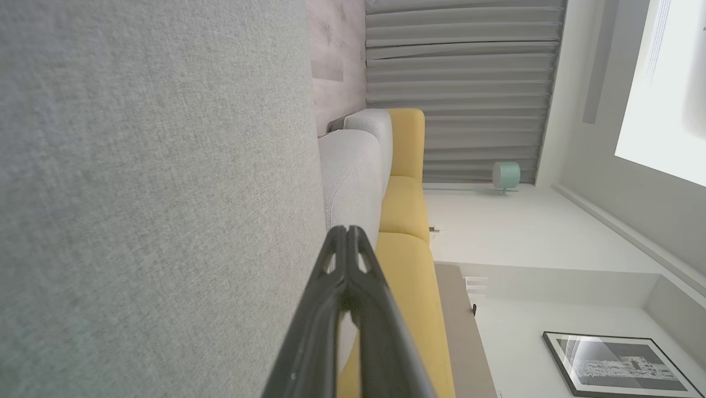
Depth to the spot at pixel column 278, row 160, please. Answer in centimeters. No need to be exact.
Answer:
24 cm
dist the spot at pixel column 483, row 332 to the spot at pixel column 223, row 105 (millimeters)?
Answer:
1983 mm
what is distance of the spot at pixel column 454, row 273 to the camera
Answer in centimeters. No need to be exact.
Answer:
191 cm
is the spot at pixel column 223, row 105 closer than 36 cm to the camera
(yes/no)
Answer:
yes
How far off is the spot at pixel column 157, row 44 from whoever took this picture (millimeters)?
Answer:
125 mm
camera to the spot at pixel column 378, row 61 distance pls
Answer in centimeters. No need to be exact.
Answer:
339 cm
